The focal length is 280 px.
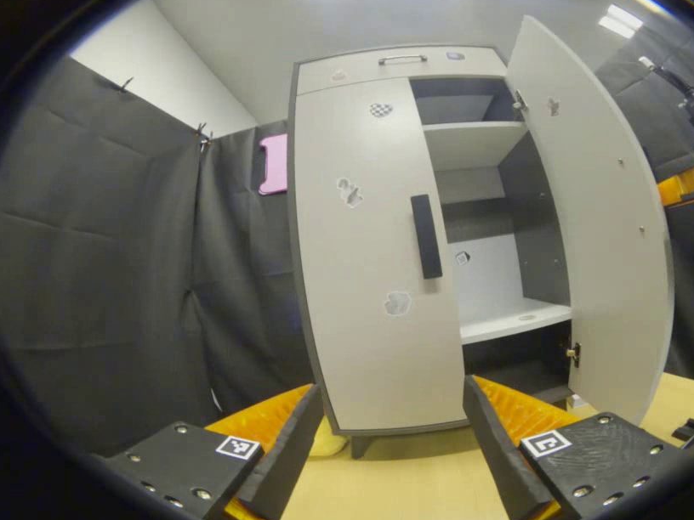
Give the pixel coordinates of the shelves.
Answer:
(514, 318)

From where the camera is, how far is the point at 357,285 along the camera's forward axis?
0.504 m

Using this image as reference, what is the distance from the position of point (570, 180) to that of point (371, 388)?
0.599 meters

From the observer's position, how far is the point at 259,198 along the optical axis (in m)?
1.246

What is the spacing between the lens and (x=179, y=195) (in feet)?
3.797

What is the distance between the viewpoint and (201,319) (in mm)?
1198

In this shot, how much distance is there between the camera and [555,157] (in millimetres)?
378

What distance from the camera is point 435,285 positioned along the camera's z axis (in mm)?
466

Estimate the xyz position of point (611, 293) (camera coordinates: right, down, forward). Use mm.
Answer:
(420, 69, 279)

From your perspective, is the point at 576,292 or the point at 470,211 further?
the point at 470,211

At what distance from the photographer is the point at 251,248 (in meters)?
1.220

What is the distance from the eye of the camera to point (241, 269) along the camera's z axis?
1211mm

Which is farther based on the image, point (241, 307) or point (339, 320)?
point (241, 307)

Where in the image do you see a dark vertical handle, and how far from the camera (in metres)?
[427,236], 0.435 metres

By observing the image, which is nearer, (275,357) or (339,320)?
(339,320)

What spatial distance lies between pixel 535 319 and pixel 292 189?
59.5 centimetres

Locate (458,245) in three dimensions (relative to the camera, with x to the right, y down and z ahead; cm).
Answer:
(32.1, -4.5, 73.4)

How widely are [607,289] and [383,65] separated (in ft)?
2.486

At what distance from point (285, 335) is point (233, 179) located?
907 mm
